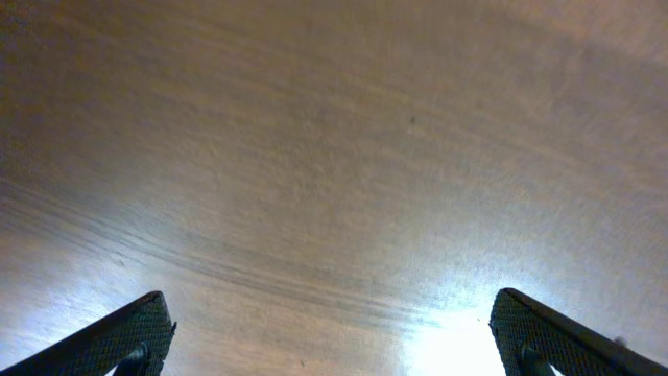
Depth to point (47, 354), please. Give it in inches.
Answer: 2.4
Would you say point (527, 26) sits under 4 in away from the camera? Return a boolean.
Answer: False
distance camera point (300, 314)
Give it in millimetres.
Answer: 305
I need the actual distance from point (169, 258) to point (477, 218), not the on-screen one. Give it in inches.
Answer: 10.4
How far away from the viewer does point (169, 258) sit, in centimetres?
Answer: 28.9
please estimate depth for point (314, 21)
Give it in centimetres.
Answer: 24.5
